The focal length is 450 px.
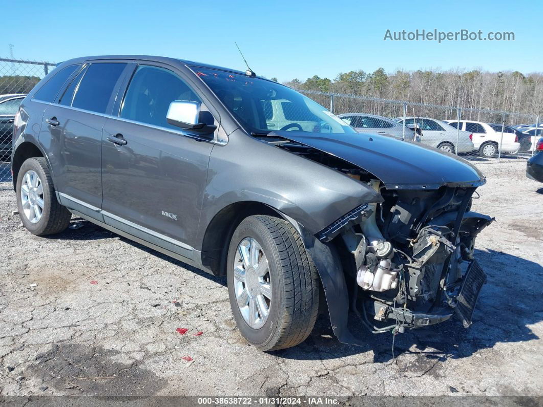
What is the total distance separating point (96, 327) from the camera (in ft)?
10.5

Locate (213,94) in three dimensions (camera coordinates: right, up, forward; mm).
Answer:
(-428, 807, 3377)

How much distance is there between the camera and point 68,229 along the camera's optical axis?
543 centimetres

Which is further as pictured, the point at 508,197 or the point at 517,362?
the point at 508,197

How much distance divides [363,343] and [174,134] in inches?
79.0

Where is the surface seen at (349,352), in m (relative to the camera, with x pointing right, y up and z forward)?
(0.53, -1.01, 3.07)

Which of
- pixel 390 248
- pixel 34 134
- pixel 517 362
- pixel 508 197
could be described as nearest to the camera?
pixel 390 248

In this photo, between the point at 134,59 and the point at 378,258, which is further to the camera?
the point at 134,59

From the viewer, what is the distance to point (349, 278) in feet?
9.34

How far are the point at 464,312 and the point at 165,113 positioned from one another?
2.64m

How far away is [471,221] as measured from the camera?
3416 mm

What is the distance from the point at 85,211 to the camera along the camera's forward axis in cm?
434

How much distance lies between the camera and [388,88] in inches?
1516

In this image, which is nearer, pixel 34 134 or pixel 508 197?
pixel 34 134

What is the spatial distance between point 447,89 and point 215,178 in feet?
138

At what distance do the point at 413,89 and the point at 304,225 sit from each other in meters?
36.0

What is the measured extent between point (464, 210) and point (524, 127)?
29.3 metres

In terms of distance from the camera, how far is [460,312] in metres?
2.95

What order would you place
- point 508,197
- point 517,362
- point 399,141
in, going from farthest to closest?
point 508,197 → point 399,141 → point 517,362

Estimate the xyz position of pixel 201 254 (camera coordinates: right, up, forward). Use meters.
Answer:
(-0.50, -0.36, 3.26)

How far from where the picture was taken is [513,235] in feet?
20.5

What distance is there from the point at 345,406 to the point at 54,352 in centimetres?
182

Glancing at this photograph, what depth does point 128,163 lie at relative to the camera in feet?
12.1
